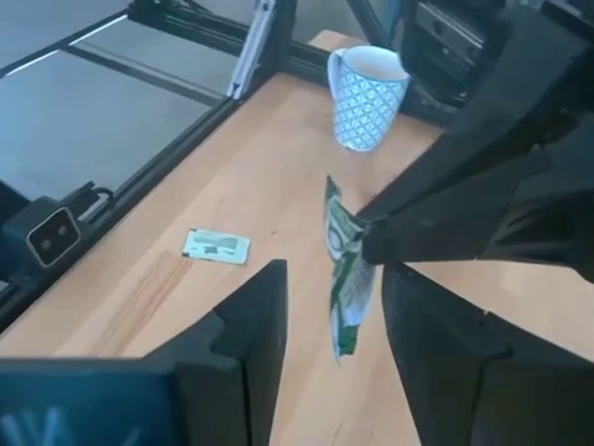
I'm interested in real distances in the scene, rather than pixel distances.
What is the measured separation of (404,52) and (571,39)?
8.3 cm

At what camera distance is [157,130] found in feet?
6.03

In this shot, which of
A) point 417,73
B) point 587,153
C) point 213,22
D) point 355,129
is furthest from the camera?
point 213,22

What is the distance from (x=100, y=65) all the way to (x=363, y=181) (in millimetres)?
2175

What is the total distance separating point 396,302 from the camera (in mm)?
95

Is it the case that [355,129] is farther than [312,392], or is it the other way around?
[355,129]

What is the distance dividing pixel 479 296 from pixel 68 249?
391 millimetres

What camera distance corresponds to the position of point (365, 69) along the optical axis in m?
0.48

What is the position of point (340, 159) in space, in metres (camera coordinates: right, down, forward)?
(0.056, -0.082, 0.514)

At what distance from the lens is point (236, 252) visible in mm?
398

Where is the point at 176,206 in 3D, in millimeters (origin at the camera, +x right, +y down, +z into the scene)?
(-129, -18, 429)

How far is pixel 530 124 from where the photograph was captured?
11.5cm

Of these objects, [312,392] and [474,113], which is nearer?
[474,113]

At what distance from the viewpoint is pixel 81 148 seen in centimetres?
170.0

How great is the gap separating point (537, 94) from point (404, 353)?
0.08 meters

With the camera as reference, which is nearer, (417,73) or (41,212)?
(417,73)

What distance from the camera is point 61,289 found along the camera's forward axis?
1.134ft

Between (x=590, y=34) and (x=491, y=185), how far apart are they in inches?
2.16

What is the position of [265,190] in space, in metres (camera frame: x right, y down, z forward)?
(-0.036, -0.038, 0.461)

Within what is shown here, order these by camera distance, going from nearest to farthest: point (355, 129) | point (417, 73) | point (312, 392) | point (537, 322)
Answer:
point (417, 73)
point (312, 392)
point (537, 322)
point (355, 129)

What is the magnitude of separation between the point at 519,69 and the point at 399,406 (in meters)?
0.28

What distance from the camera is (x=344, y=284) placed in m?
0.11

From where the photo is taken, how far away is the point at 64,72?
2.07 metres
